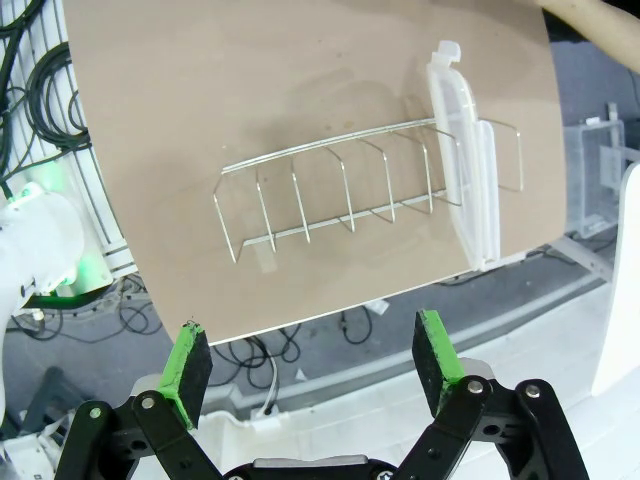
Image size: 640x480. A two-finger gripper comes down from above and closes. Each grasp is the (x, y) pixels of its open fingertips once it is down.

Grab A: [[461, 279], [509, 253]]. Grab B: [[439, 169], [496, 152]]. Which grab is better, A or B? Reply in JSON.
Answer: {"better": "B", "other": "off_balance"}

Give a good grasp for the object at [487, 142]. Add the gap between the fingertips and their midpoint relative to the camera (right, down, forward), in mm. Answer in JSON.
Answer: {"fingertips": [[436, 165], [494, 119]], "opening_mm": 66, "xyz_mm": [114, -82, 258]}

